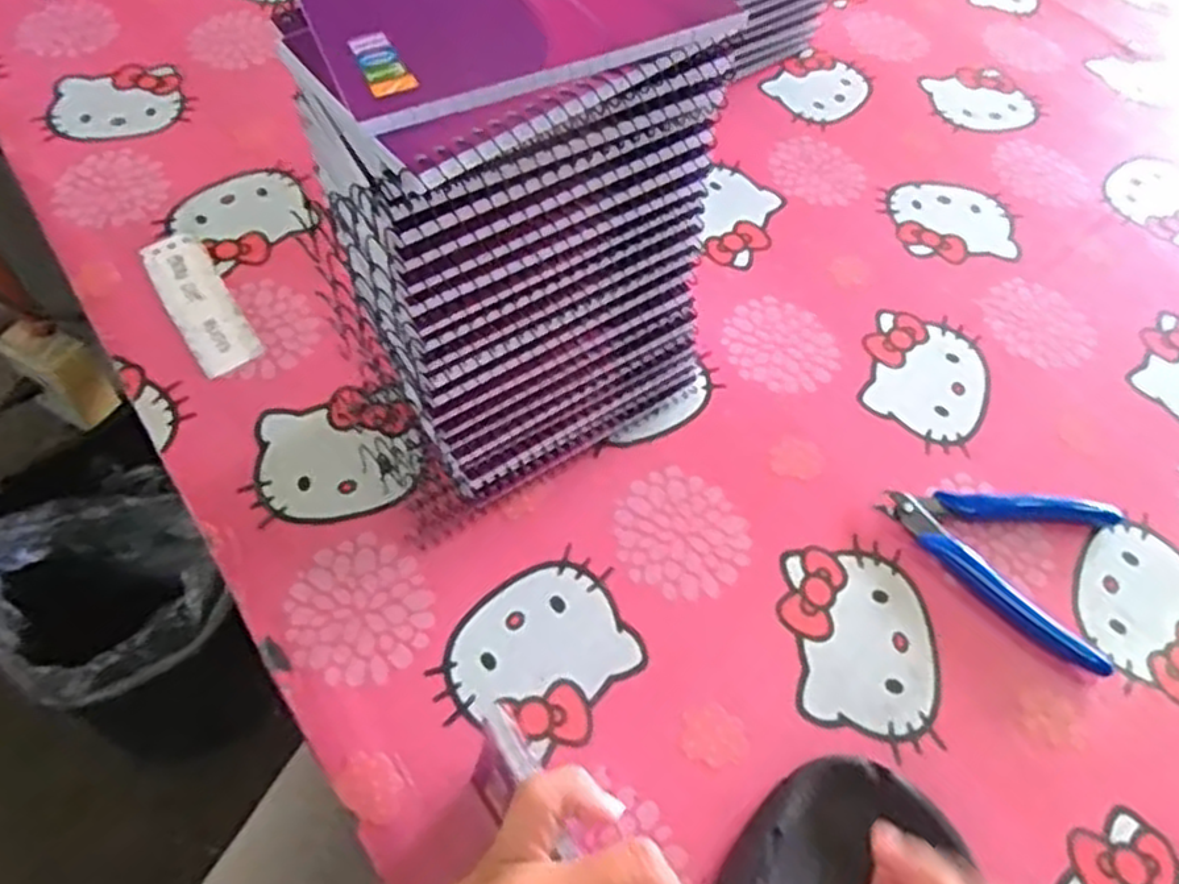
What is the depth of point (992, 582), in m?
0.433
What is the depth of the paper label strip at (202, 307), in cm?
49.1
